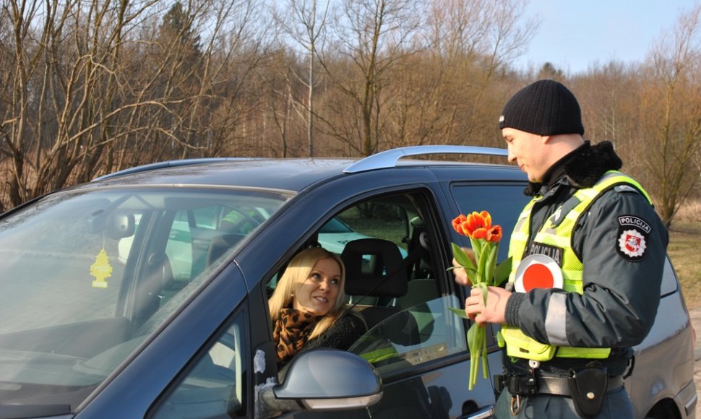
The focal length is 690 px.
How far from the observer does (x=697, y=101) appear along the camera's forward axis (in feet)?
73.9

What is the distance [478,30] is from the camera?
87.9ft

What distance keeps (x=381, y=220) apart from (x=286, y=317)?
3036mm

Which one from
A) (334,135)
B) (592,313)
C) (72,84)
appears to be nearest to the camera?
(592,313)

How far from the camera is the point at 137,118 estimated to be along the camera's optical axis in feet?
36.1

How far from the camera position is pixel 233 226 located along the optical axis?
7.05 feet

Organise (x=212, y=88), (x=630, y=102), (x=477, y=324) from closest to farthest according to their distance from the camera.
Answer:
(x=477, y=324) < (x=212, y=88) < (x=630, y=102)

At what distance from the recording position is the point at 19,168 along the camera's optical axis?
868 cm

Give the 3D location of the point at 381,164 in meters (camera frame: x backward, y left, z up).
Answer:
(-2.56, -0.12, 0.17)

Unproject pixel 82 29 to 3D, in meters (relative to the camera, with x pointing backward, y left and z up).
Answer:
(-9.23, 3.60, 2.41)

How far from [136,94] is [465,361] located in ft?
30.2

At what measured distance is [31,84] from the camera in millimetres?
9477

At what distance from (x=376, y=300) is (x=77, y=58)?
24.0 feet

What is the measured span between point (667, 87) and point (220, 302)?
24527 millimetres

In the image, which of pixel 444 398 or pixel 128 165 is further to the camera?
pixel 128 165

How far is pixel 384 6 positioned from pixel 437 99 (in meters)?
3.07

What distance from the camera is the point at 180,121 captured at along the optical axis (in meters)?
9.93

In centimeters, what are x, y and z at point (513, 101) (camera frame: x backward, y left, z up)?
(-211, -50, 33)

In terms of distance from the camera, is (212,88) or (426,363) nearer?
(426,363)

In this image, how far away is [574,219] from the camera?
1.92 meters

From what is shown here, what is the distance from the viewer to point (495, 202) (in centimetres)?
305

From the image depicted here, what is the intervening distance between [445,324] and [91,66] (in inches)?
316

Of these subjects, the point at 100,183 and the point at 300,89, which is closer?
the point at 100,183
